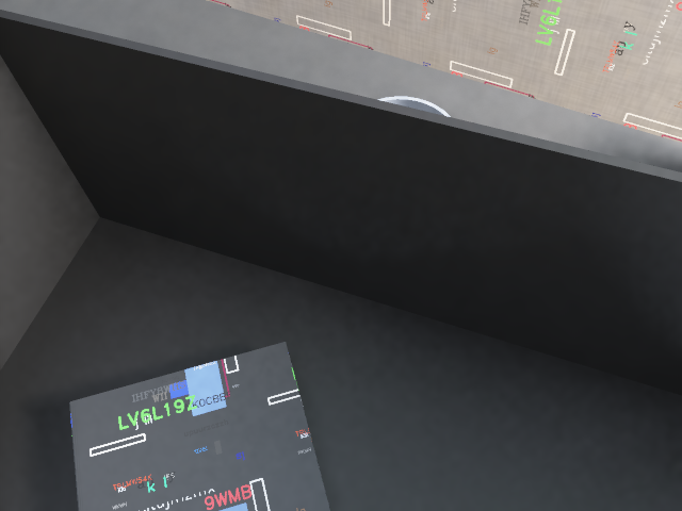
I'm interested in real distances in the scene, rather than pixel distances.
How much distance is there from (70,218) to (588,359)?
40.9 centimetres

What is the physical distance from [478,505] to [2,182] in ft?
1.26

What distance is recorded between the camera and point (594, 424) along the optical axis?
48.7 centimetres

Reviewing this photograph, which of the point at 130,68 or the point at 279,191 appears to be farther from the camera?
the point at 279,191

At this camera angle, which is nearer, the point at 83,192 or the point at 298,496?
the point at 298,496

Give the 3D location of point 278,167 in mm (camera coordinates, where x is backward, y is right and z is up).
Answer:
(-436, -39, 55)

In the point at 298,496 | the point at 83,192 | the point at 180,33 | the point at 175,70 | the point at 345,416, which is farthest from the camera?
the point at 180,33

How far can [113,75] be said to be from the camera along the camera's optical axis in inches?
16.40

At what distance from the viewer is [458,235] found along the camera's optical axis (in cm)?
42.7

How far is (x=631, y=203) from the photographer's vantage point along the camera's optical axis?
0.35 meters

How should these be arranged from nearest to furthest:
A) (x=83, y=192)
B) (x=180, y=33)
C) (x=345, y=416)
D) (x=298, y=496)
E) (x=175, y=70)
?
1. (x=175, y=70)
2. (x=298, y=496)
3. (x=345, y=416)
4. (x=83, y=192)
5. (x=180, y=33)

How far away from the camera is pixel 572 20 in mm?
814

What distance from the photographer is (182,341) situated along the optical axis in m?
0.54

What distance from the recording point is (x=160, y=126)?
445 mm

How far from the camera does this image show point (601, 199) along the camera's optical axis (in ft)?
1.16

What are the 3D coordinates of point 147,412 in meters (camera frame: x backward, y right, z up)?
(-0.484, -0.133, -0.108)

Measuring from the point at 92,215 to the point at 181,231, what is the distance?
8.5 cm

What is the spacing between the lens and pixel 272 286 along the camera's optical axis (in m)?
0.56

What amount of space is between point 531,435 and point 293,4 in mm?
730

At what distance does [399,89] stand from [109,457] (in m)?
0.41

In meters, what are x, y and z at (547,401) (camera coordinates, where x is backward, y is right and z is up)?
(-0.496, 0.146, -0.103)

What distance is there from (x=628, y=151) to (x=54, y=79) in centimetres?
46.1
